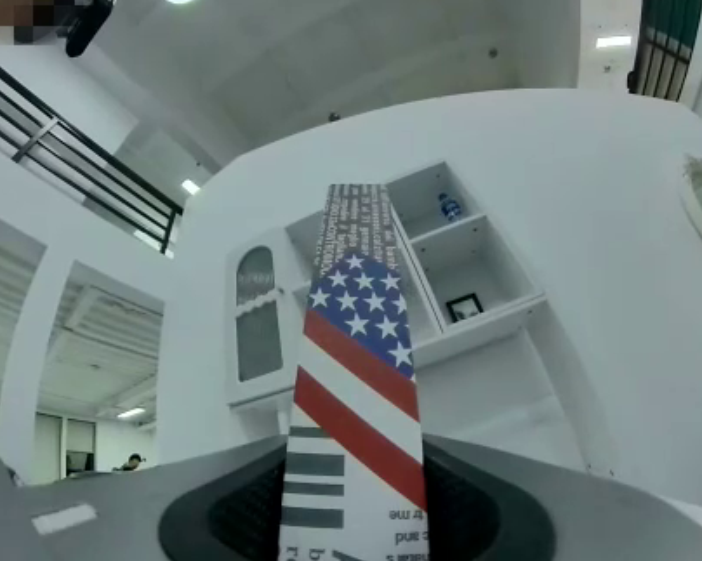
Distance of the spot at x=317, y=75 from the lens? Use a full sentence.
The spot at x=317, y=75 sits 347.8cm from the camera.

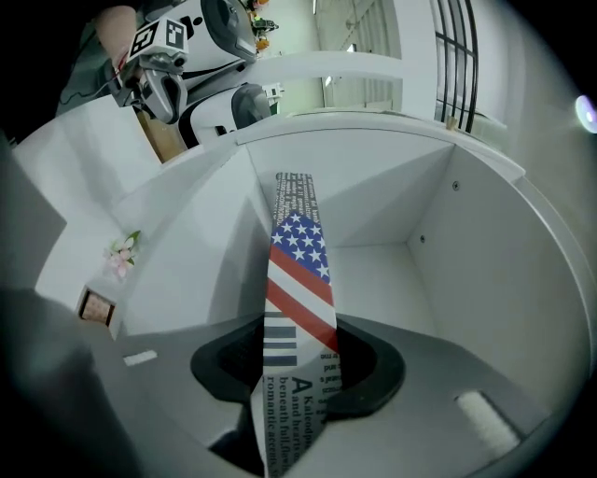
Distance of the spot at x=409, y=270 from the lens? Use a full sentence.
The spot at x=409, y=270 sits 25.6cm from the camera.

